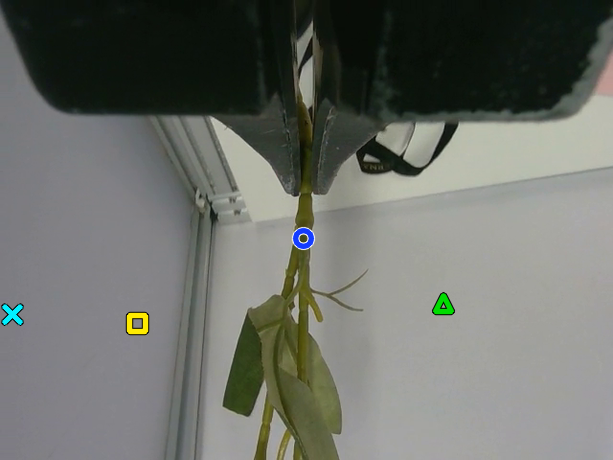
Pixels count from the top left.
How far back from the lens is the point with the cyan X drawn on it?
about 0.233 m
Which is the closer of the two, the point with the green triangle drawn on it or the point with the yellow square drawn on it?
the point with the yellow square drawn on it
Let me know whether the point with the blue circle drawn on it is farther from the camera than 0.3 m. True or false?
false
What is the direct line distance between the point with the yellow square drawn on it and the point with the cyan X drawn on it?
about 0.154 m
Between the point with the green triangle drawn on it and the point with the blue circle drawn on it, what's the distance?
about 0.409 m
